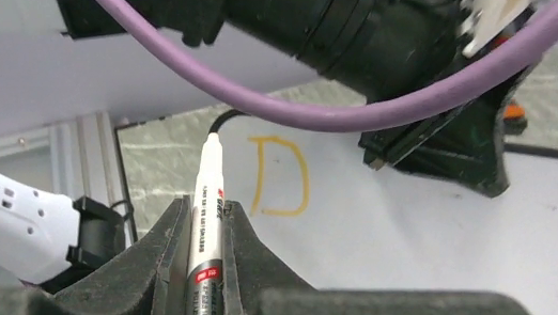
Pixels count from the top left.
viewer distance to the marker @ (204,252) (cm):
11.4
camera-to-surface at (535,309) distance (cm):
32.6
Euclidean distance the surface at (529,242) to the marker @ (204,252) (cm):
26.8
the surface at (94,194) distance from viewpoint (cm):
57.7
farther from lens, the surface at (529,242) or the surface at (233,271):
surface at (529,242)
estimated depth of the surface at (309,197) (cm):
31.6
